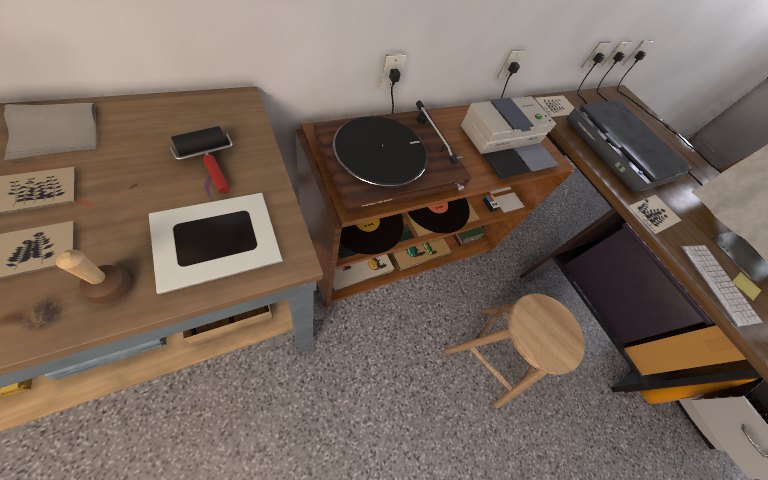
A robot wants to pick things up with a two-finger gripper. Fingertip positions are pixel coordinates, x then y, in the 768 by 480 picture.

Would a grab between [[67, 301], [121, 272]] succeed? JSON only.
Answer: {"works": false, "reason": "misses"}

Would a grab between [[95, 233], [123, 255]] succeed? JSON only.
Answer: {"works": false, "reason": "misses"}

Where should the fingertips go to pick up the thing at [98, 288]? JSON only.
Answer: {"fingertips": [[63, 280], [98, 254]]}

